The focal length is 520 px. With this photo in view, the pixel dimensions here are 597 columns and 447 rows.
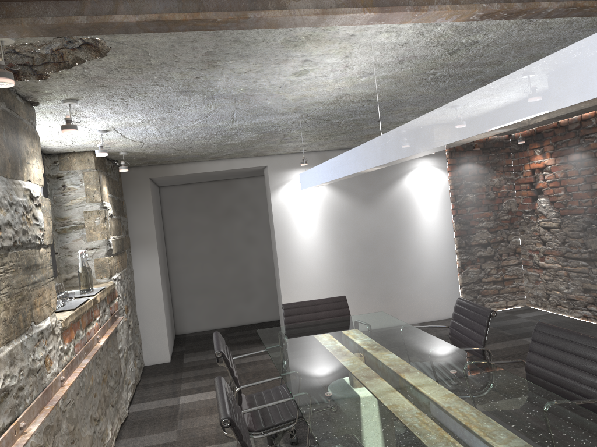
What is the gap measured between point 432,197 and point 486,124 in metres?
5.06

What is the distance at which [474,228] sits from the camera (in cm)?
579

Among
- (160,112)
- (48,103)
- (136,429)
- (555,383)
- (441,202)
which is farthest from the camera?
(441,202)

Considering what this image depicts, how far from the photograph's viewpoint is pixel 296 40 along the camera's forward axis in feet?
6.65

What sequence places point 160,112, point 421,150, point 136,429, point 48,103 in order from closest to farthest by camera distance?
point 421,150
point 48,103
point 160,112
point 136,429

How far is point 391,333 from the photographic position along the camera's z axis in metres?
3.03

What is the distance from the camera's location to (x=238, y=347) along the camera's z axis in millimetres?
5929

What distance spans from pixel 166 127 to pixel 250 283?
3.92m

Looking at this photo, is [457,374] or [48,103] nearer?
[457,374]

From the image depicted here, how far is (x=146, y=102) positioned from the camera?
2771 millimetres

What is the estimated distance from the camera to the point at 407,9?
1605 millimetres

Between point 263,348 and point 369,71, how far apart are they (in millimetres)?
3903

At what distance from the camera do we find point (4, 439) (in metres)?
1.70

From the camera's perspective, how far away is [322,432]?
1791mm

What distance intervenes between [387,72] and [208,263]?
4.87 m

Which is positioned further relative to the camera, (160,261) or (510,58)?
(160,261)

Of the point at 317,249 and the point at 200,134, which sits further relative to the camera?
the point at 317,249

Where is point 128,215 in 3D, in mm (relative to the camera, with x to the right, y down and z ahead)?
(-1820, -84, 5536)

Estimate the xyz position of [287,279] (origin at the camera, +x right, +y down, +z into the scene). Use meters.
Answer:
(-0.12, 0.64, 5.87)

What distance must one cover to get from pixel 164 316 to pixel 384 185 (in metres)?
2.90

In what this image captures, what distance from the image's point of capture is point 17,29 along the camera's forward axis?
142 cm

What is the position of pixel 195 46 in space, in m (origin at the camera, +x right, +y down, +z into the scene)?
(-0.39, -0.68, 1.97)

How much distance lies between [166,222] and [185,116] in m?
3.90
